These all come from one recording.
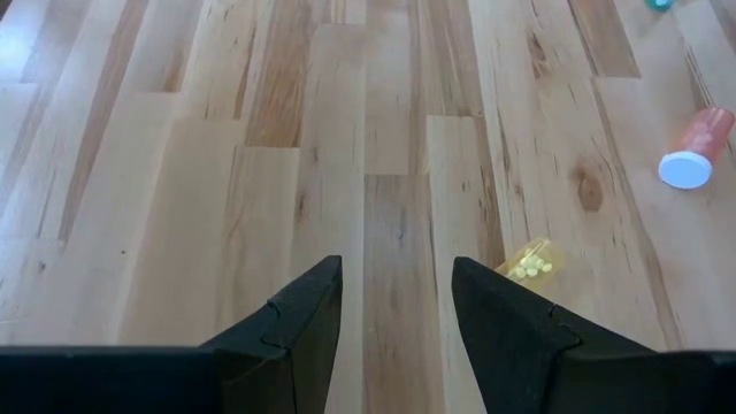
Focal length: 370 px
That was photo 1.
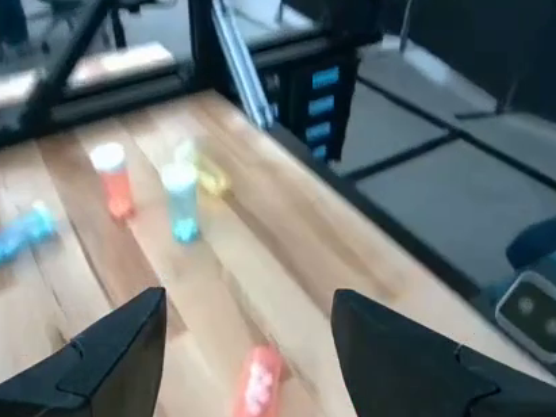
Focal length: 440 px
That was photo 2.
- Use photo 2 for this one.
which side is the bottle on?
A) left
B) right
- A
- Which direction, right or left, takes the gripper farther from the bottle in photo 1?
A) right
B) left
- B
